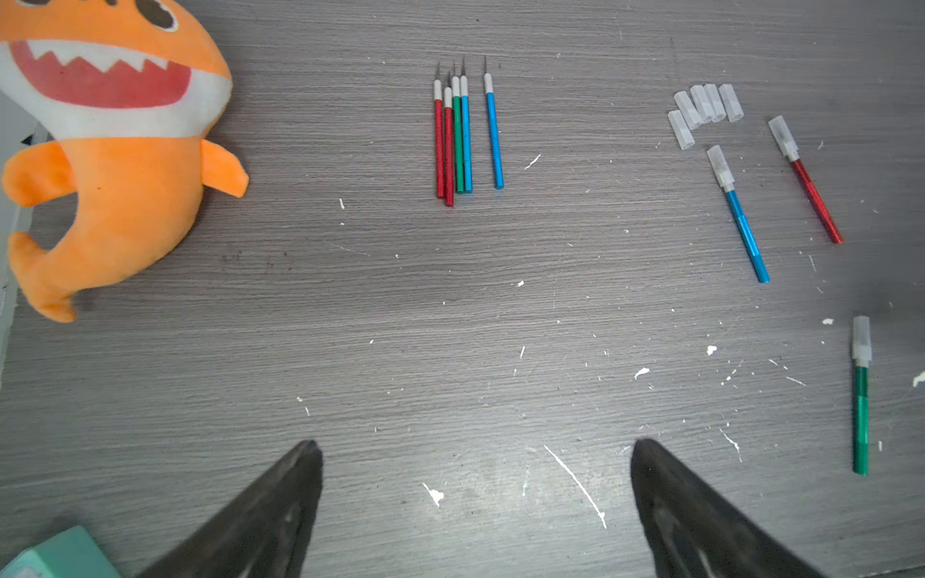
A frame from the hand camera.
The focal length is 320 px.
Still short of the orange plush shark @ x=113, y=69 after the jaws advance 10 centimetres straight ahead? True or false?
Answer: True.
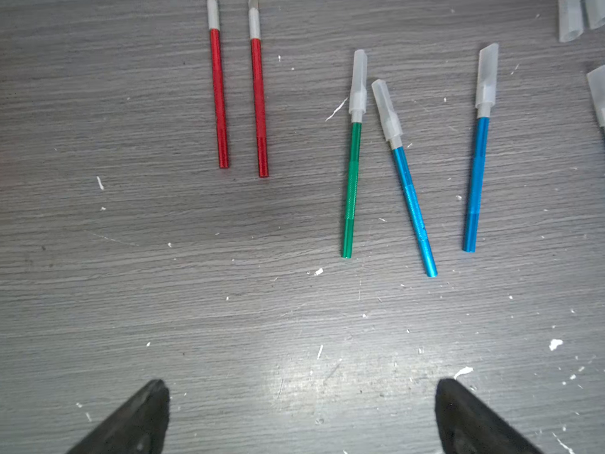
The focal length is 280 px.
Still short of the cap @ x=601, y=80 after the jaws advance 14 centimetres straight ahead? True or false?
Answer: True.
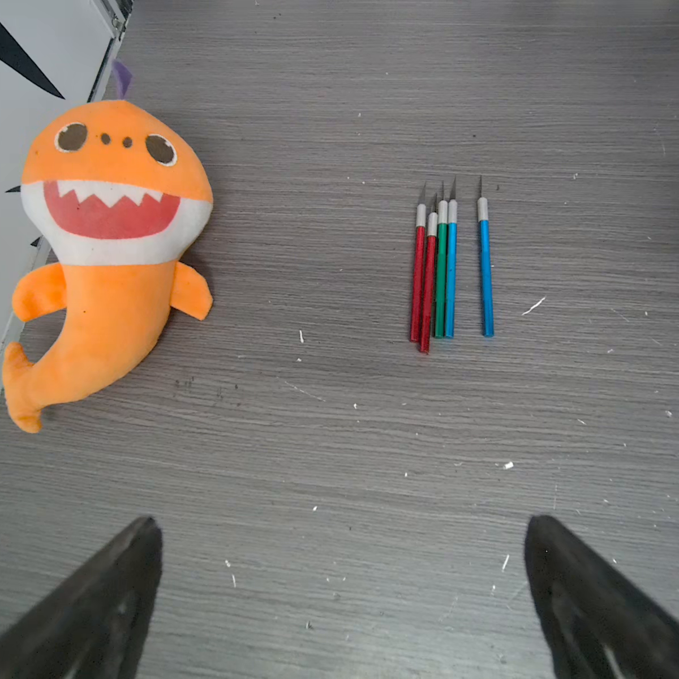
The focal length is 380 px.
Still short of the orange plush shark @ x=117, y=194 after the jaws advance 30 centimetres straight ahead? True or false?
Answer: False.
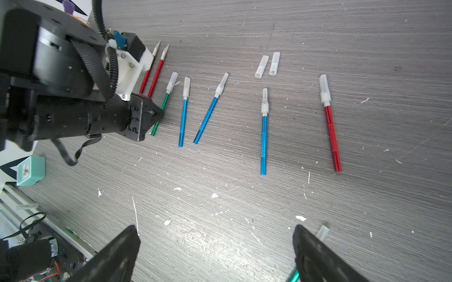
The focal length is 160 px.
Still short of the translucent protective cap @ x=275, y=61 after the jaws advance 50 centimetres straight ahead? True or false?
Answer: False.
